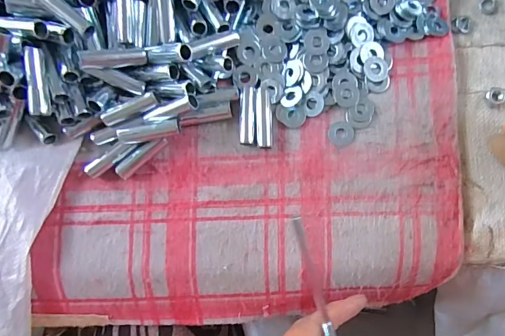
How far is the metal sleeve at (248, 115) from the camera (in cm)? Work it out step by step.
Edges: (247, 86), (247, 145)
Real size ≈ 4.3 cm
Size in the image = 145 - 86 = 59 px
Focal length ≈ 390 px
Distance from the camera = focal length · real size / size in the image = 390 · 4.3 / 59 = 28.4 cm
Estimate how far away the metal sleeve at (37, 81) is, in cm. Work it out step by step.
Edges: (34, 46), (40, 116)
Real size ≈ 4.6 cm
Size in the image = √((40 - 34)² + (116 - 46)²) = 70 px
Distance from the camera = focal length · real size / size in the image = 390 · 4.6 / 70 = 25.6 cm
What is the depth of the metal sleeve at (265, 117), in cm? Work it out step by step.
Edges: (263, 88), (264, 148)
Real size ≈ 4.4 cm
Size in the image = √((264 - 263)² + (148 - 88)²) = 60 px
Distance from the camera = focal length · real size / size in the image = 390 · 4.4 / 60 = 28.6 cm
